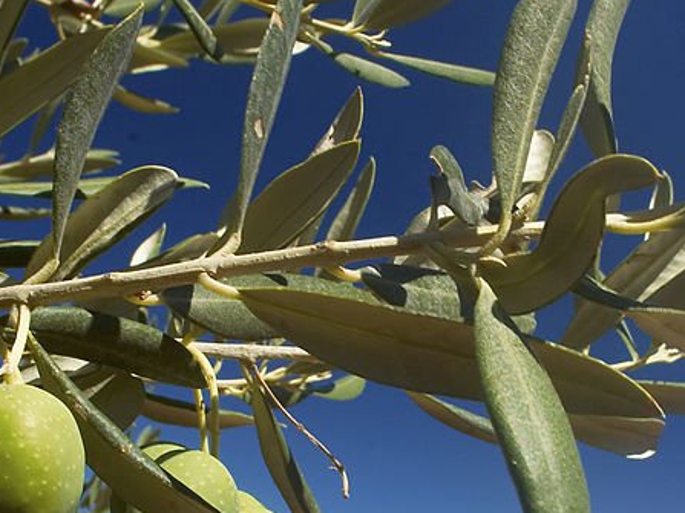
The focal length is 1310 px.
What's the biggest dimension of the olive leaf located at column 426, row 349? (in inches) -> 2.4 inches
